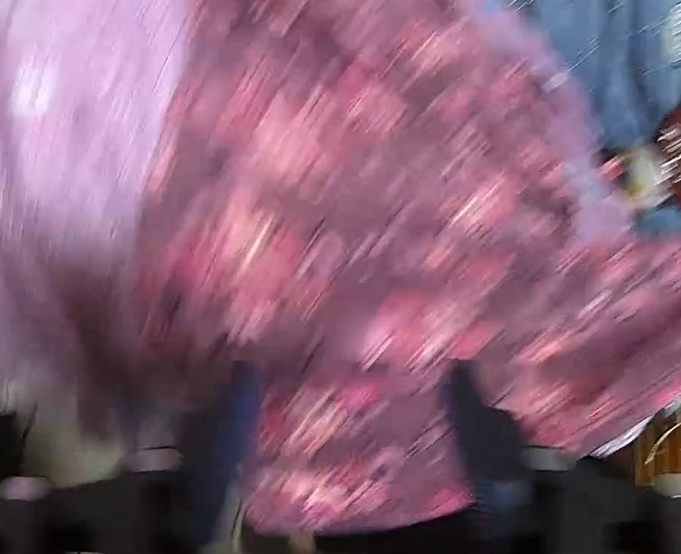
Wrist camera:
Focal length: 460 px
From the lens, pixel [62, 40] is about 14 centimeters away.
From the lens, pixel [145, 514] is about 7 centimeters away.
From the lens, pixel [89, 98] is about 14 centimeters away.
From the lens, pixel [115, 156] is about 15 centimeters away.
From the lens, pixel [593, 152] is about 61 centimeters away.
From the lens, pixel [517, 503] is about 7 centimeters away.
